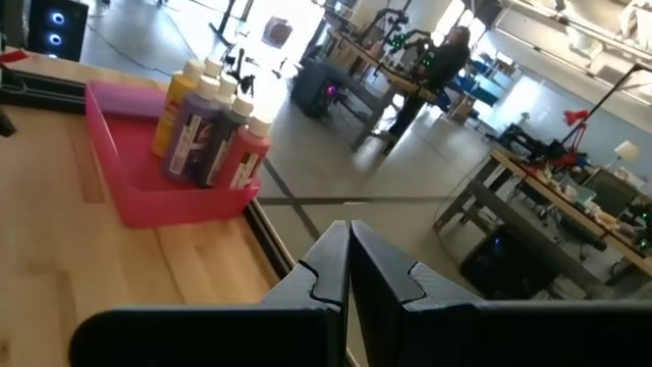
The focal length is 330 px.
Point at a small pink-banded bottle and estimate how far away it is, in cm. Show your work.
Pixel: (252, 143)
Edge pixels: (230, 187), (263, 117)
Size in pixels = √((263 − 230)² + (187 − 117)²) = 77 px
Real size ≈ 11.0 cm
Distance = focal length × real size / size in pixels = 330 × 11.0 / 77 = 47.1 cm
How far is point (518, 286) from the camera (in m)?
2.24
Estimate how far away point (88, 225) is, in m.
0.38
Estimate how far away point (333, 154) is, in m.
3.10
